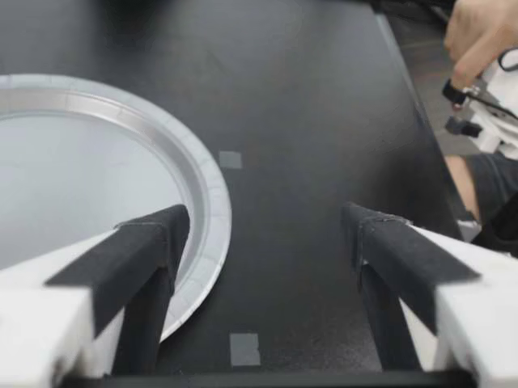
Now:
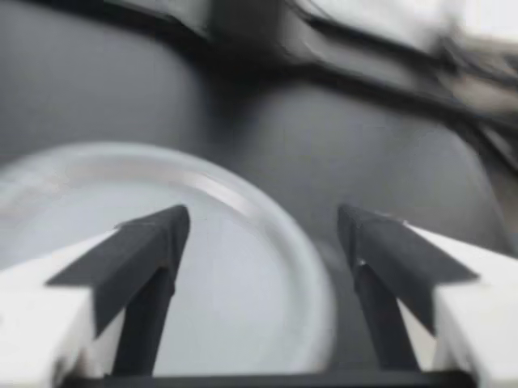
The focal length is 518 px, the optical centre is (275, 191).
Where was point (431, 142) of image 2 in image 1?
[348, 24]
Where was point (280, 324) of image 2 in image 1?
[193, 248]
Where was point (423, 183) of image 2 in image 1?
[340, 72]
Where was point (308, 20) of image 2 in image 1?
out of view
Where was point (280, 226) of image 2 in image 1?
[185, 144]
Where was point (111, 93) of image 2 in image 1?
out of view
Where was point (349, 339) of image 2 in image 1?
[266, 250]
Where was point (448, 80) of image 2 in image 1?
out of view
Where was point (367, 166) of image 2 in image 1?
[280, 61]
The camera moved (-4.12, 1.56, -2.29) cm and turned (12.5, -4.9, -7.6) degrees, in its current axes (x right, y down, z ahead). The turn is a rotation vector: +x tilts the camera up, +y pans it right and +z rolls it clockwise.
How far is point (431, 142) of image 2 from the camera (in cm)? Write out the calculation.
Same point in image 1: (348, 24)
Lens distortion: small
Without the rotation = (348, 24) rotated by (-12.5, 4.9, 7.6) degrees = (403, 154)
Parallax in x = 403 - 431 = -28 px
Pixels from centre = 403 - 275 = 128 px
Depth = (focal length × move right - pixels from centre × move ahead) / parallax = (518 × (-4.12) - 128 × (-2.29)) / (-28) = (-2134.16 - (-293.12)) / (-28) = -1841.04 / (-28) = 65.8 cm
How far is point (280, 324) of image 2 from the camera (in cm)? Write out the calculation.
Same point in image 1: (193, 248)
Lens distortion: small
Without the rotation = (193, 248) rotated by (-12.5, 4.9, 7.6) degrees = (220, 356)
Parallax in x = 220 - 280 = -60 px
Pixels from centre = 220 - 275 = -55 px
Depth = (focal length × move right - pixels from centre × move ahead) / parallax = (518 × (-4.12) - (-55) × (-2.29)) / (-60) = (-2134.16 - 125.95) / (-60) = -2260.11 / (-60) = 37.7 cm
